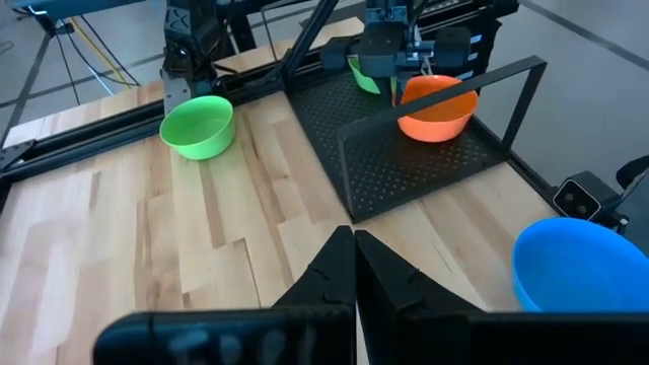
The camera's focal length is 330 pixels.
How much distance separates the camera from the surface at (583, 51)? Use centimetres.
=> 187 centimetres.
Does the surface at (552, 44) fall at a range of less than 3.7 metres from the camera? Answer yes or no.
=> Yes.
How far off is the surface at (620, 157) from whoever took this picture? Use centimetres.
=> 140 centimetres.
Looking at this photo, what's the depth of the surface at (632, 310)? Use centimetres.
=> 30 centimetres.
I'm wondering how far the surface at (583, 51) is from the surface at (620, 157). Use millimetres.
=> 835 millimetres.
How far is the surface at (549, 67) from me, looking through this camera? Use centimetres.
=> 182 centimetres.
